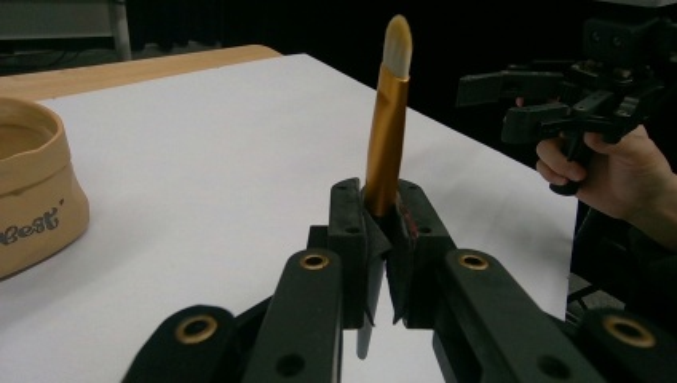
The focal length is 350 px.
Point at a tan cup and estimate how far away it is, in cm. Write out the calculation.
Location: (43, 198)
Opposite edges: (44, 107), (44, 259)
Size in pixels = 259 - 107 = 152 px
True size ≈ 9.1 cm
Depth = focal length * true size / size in pixels = 350 * 9.1 / 152 = 21.0 cm
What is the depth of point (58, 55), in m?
1.684
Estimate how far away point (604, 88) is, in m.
0.252
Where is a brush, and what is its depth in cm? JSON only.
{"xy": [387, 139], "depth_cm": 9.0}
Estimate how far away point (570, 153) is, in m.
0.298
